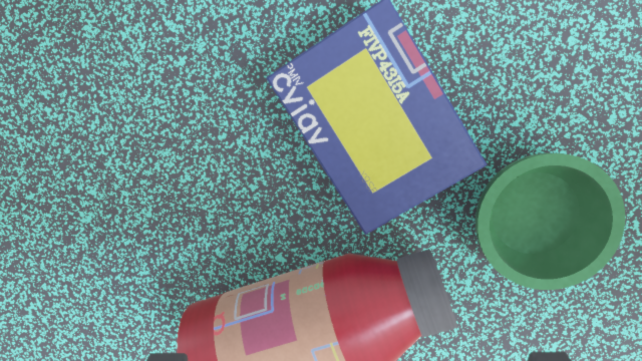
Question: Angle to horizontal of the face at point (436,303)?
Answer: Approximately 8 degrees.

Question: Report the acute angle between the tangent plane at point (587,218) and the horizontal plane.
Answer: Approximately 58 degrees.

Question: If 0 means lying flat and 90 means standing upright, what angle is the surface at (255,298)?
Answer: Approximately 68 degrees.

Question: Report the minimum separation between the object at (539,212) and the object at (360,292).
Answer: Approximately 0.018 meters.

